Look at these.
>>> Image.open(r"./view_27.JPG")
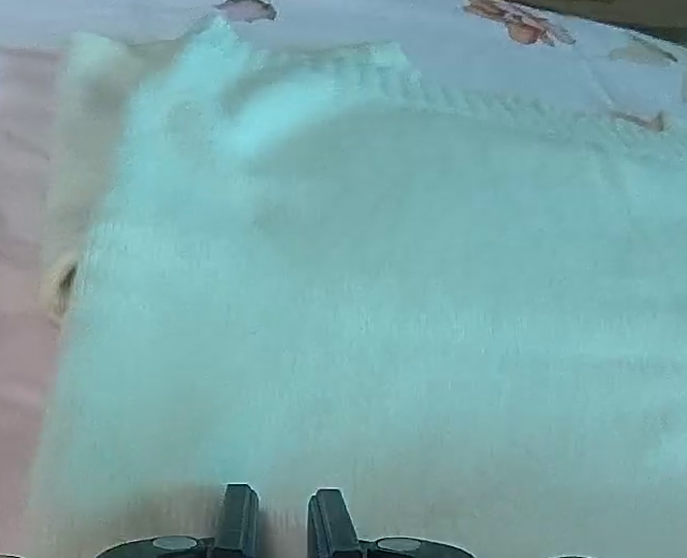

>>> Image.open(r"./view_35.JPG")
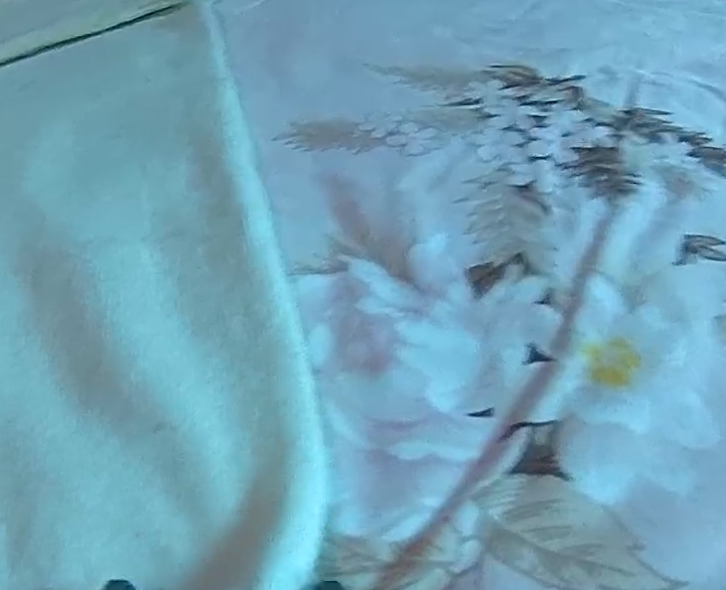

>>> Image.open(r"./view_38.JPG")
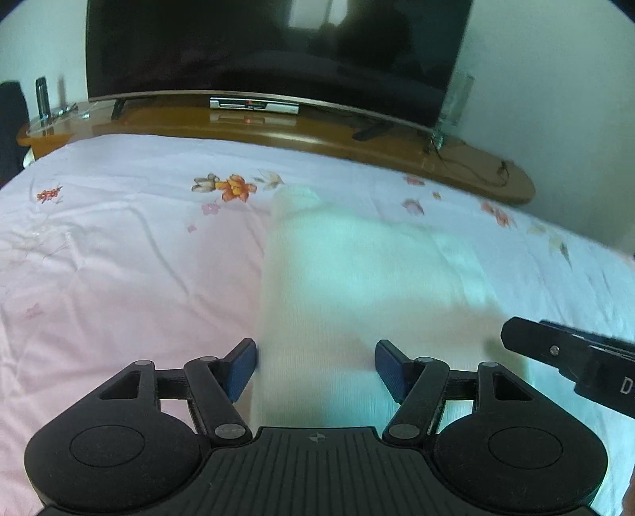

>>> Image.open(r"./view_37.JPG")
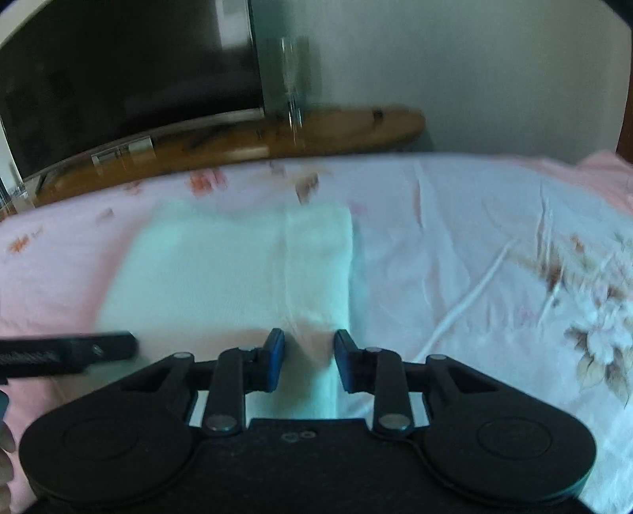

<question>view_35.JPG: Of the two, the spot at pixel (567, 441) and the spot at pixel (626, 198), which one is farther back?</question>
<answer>The more distant is the spot at pixel (626, 198).</answer>
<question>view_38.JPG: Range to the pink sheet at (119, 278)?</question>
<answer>Estimated at 19.8 cm.</answer>
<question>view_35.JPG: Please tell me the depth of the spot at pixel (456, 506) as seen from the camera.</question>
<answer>About 16.5 cm from the camera.</answer>
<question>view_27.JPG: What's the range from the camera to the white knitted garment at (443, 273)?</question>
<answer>Close to 23.6 cm.</answer>
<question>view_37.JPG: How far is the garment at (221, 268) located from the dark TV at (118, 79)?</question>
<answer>Best guess: 90.8 cm.</answer>
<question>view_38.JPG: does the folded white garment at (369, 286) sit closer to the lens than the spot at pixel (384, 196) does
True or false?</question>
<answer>true</answer>
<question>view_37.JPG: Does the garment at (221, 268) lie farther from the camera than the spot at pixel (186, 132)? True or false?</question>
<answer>false</answer>
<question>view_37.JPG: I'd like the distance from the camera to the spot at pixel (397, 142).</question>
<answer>It's about 70.7 cm away.</answer>
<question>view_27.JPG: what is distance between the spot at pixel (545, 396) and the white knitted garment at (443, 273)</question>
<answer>Best guess: 4.8 cm.</answer>
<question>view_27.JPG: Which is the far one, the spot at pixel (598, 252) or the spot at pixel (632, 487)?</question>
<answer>The spot at pixel (598, 252) is more distant.</answer>
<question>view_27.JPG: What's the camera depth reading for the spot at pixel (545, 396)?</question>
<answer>21.3 cm, roughly.</answer>
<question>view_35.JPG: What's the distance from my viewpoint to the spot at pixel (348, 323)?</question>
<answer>21.1 cm.</answer>
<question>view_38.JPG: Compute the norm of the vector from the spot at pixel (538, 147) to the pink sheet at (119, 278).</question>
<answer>Around 140.0 cm, point to point.</answer>
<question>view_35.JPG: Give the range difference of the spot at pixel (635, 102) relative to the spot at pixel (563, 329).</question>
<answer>8.6 cm farther.</answer>
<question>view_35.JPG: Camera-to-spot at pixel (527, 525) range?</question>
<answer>Its depth is about 16.0 cm.</answer>
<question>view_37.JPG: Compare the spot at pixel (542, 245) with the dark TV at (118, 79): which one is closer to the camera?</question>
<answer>The spot at pixel (542, 245), by the look of it.</answer>
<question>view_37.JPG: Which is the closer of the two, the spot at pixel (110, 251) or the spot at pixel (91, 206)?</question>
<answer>Going with the spot at pixel (110, 251).</answer>
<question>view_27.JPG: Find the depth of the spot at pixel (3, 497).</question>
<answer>Approximately 15.7 cm.</answer>
